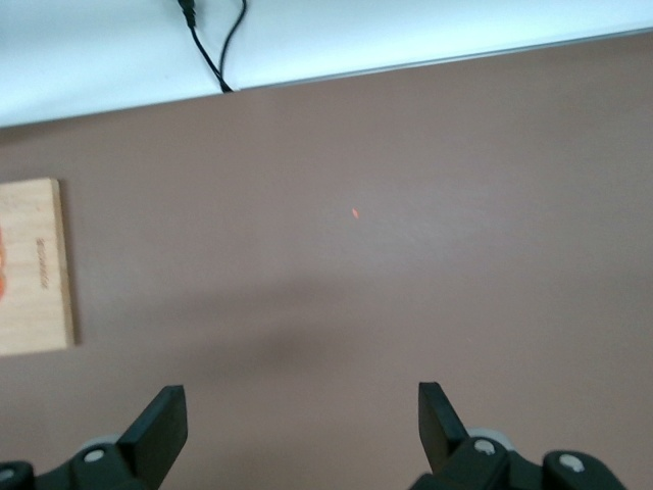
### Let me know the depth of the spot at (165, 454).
Somewhere near 12.9 centimetres.

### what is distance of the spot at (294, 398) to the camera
Depth: 54.1 centimetres.

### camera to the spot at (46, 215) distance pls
The depth is 54.9 centimetres.

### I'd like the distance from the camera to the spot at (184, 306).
55.1 centimetres, roughly.

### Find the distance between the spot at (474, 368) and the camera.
Close to 53.2 centimetres.

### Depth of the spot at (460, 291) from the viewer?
It's 53.6 centimetres away.

